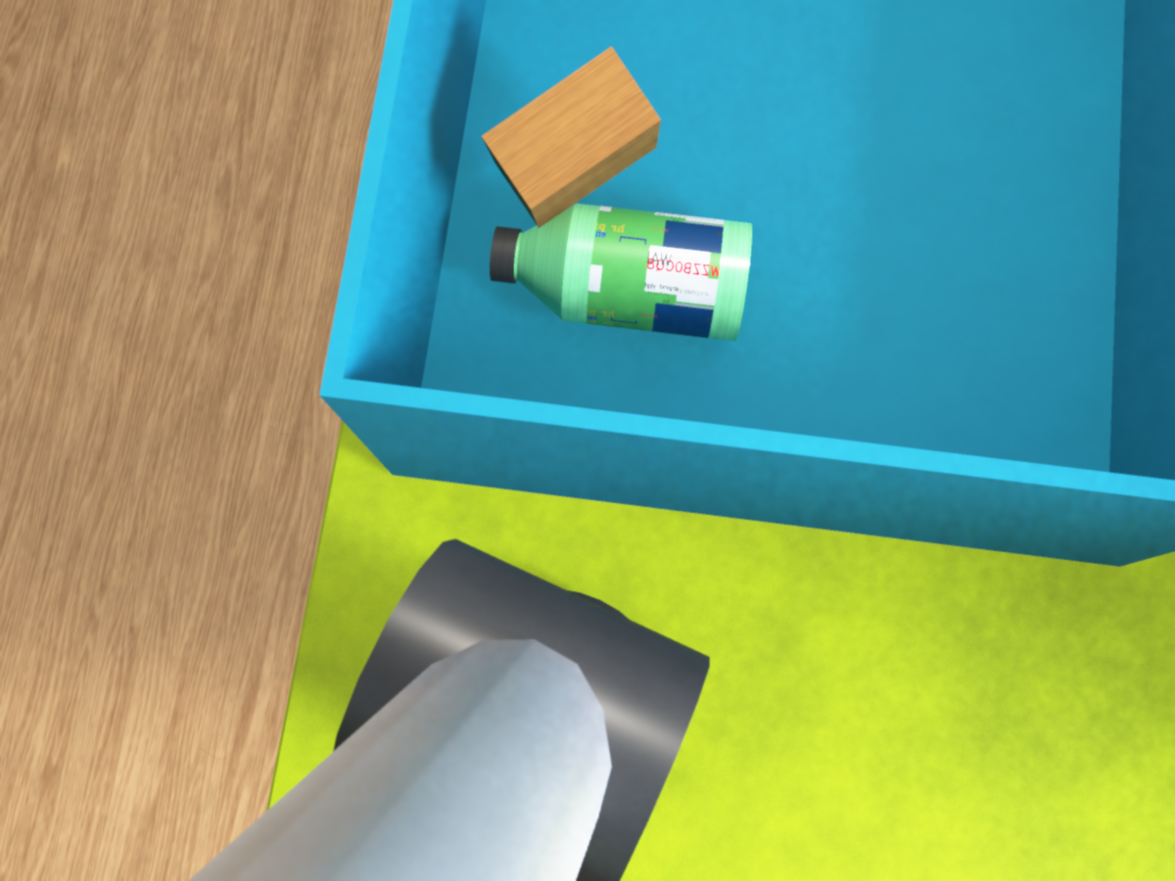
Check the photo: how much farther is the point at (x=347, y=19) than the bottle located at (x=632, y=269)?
84.4 centimetres
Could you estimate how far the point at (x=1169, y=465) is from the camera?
57.3 centimetres
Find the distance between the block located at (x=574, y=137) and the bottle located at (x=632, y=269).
7.8 centimetres
